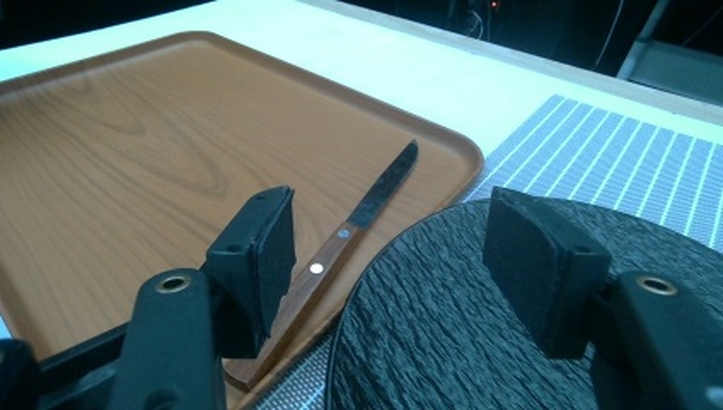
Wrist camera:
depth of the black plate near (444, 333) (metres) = 0.160
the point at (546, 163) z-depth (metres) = 0.271
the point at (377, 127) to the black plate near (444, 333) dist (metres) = 0.183
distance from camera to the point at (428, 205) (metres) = 0.231
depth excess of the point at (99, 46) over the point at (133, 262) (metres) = 0.229
